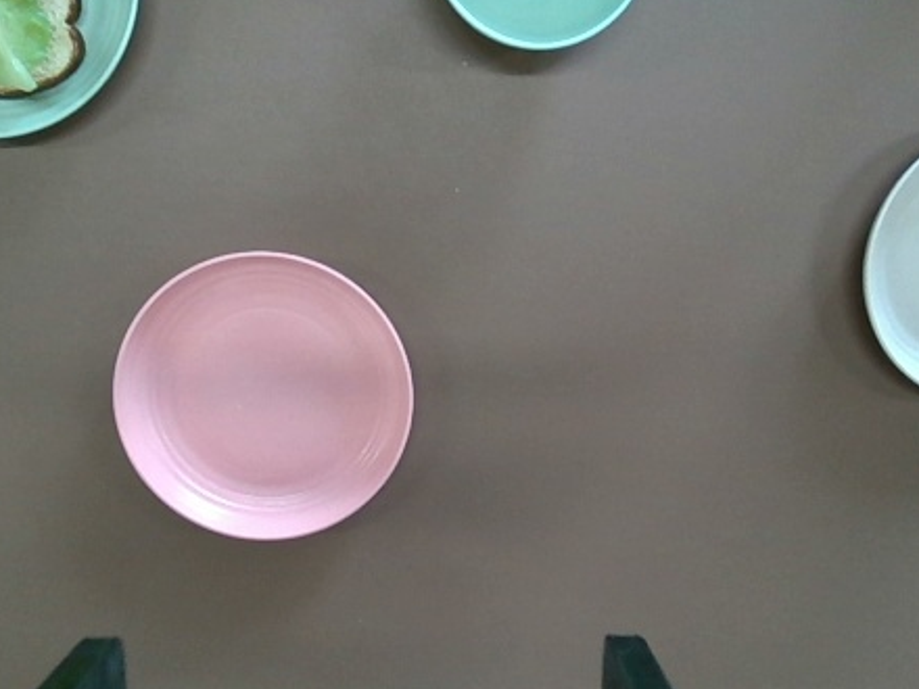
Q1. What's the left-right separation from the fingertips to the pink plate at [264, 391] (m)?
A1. 0.097 m left

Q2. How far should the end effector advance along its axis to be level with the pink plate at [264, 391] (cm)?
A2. 39.9 cm

